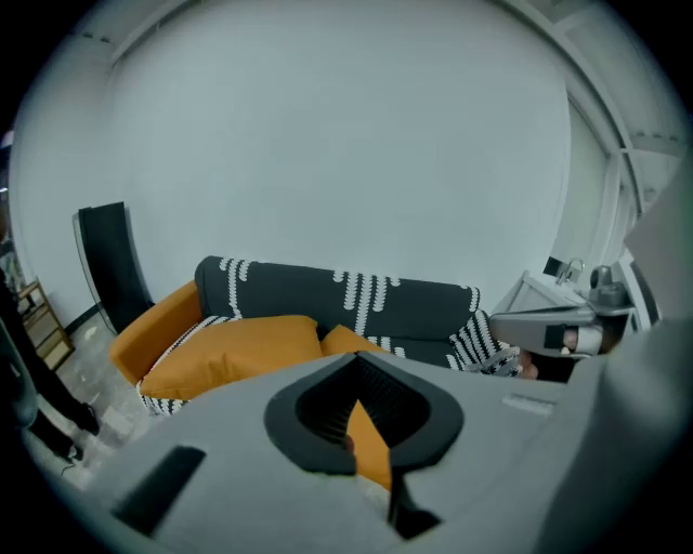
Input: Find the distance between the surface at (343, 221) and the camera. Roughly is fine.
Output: 68 centimetres.
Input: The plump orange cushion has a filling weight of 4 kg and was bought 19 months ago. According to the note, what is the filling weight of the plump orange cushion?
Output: 4 kg
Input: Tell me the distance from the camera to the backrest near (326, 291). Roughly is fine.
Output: 73 centimetres.
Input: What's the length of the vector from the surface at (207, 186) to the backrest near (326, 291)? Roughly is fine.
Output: 81 centimetres.
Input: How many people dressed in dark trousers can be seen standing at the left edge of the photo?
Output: One
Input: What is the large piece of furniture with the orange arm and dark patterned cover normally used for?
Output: Sitting or lounging on
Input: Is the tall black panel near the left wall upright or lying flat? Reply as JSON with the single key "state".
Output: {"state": "upright"}
